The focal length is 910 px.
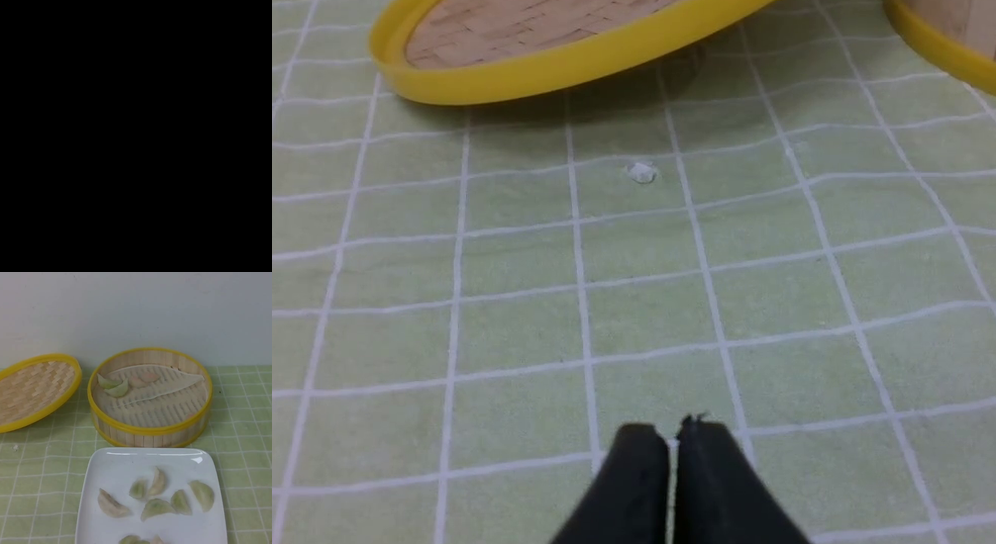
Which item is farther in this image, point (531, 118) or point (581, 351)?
point (531, 118)

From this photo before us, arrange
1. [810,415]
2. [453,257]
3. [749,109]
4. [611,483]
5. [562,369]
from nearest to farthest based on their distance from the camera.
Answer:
[611,483]
[810,415]
[562,369]
[453,257]
[749,109]

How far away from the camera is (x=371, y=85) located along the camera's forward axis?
0.470m

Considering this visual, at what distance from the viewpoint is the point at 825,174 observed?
382 millimetres

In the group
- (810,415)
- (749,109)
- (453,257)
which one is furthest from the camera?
(749,109)

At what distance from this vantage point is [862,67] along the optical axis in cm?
44.7

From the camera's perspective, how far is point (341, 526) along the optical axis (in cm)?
27.6

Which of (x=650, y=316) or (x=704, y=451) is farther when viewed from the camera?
(x=650, y=316)

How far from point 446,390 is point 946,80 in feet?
0.911

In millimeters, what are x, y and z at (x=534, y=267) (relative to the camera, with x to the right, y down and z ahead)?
(-39, -2, 356)

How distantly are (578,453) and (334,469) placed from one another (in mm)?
77

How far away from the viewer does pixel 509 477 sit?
11.20 inches

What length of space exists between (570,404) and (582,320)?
0.127 feet

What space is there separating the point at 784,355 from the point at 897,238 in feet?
0.244

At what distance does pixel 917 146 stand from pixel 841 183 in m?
0.045

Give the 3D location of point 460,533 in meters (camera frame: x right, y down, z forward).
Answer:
(-0.051, 0.077, 0.271)

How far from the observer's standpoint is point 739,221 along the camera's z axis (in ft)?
1.202

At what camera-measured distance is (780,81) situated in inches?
17.42

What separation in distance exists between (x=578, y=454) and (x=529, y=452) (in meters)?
0.016

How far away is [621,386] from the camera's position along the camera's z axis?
1.009ft

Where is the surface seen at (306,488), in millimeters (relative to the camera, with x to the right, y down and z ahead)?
(-101, 67, 287)

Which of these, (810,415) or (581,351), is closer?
(810,415)

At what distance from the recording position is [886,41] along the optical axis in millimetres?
464
